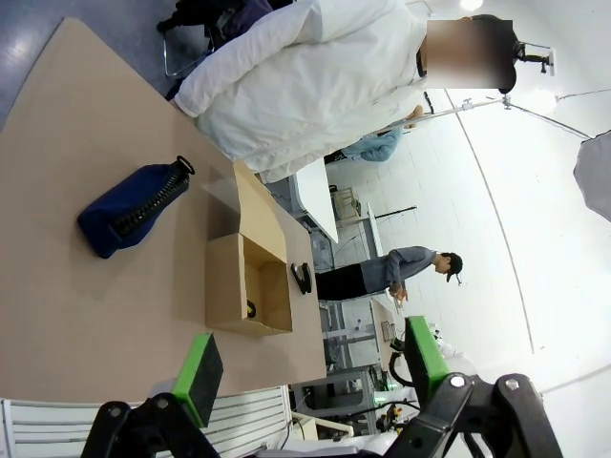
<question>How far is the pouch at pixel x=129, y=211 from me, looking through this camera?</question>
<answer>40.6 cm.</answer>
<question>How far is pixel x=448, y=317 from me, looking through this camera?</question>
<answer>396.7 cm.</answer>
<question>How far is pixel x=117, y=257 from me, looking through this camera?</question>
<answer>47.1 cm.</answer>
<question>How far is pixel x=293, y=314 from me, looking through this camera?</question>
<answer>107.6 cm.</answer>
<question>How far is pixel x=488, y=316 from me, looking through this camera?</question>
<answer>375.2 cm.</answer>
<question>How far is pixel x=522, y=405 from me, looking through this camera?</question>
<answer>7.8 cm.</answer>
